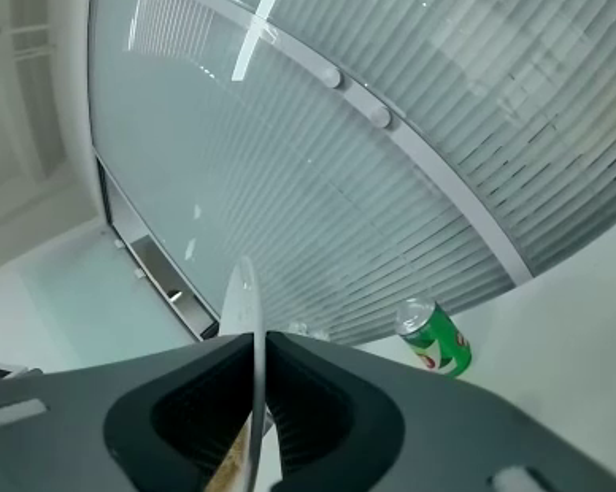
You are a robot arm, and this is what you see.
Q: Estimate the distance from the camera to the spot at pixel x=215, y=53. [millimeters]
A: 404
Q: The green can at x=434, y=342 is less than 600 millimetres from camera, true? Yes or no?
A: yes
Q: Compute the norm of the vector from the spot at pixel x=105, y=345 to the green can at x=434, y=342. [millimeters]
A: 2060
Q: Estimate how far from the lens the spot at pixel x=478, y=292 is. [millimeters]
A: 418
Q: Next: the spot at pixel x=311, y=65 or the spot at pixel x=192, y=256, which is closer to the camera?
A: spot at pixel x=311, y=65
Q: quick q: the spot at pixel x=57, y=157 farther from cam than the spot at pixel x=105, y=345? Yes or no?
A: yes
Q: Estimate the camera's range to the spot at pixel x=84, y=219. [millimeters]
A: 1660
